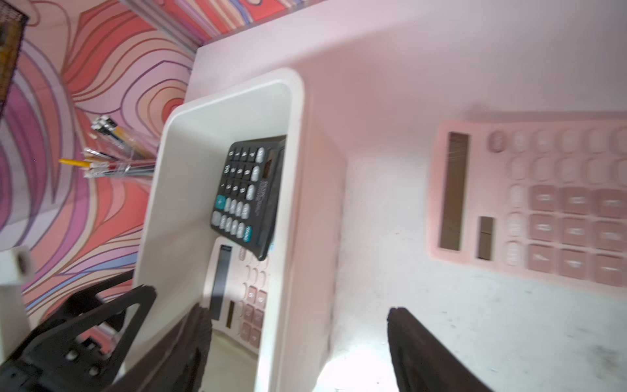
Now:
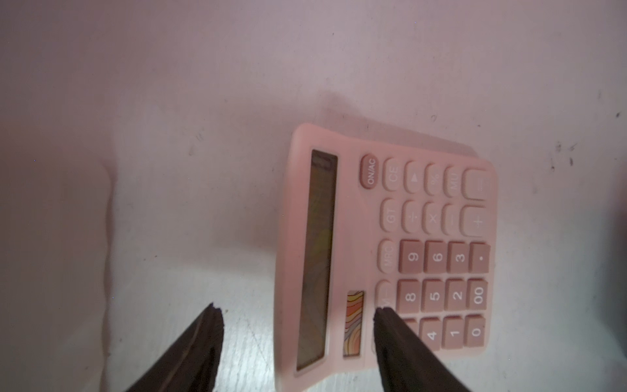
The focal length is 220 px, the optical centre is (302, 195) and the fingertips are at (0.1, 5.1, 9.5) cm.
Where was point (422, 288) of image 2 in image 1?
[560, 224]
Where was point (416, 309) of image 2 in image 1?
[553, 239]
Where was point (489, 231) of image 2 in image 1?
out of view
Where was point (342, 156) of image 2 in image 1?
[473, 134]
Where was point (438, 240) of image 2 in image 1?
[579, 187]
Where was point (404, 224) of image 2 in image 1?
[534, 174]
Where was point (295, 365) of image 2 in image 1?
[437, 243]
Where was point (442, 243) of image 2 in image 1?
[581, 189]
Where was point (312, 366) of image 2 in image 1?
[450, 250]
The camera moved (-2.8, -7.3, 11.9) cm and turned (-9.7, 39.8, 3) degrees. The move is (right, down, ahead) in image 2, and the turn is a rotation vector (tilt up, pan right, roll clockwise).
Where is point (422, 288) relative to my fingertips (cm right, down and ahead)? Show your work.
Match in image 1: (560, 224)
Lens distortion: small
With the camera's turn undone = (560, 224) rotated by (9.7, -39.8, -3) degrees = (339, 176)
Disparity in y = 176 - 288 = -112 px
Pixels from centre = 176 - 195 = -19 px
Depth = (focal length × move down - pixels from centre × move ahead) / disparity = (220 × (-7.3) - (-19) × 11.9) / (-112) = (-1606 - (-226.1)) / (-112) = -1379.9 / (-112) = 12.3 cm
Right of the camera ≈ 6.7 cm
Down from the camera ≈ 4.9 cm
Offset = (right, down, depth) - fingertips = (6.7, 4.9, 12.3) - (0.1, 5.1, 9.5) = (6.6, -0.2, 2.8) cm
Between the fingers? no
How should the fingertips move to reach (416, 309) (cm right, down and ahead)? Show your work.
Match in image 1: (553, 239)
Lens distortion: small
With the camera's turn undone = (553, 239) rotated by (9.7, -39.8, -3) degrees = (336, 186)
Disparity in y = 186 - 309 = -123 px
Pixels from centre = 186 - 195 = -9 px
Depth = (focal length × move down - pixels from centre × move ahead) / disparity = (220 × (-7.3) - (-9) × 11.9) / (-123) = (-1606 - (-107.1)) / (-123) = -1498.9 / (-123) = 12.2 cm
Right of the camera ≈ 6.3 cm
Down from the camera ≈ 5.9 cm
Offset = (right, down, depth) - fingertips = (6.3, 5.9, 12.2) - (0.1, 5.1, 9.5) = (6.2, 0.8, 2.7) cm
Between the fingers? no
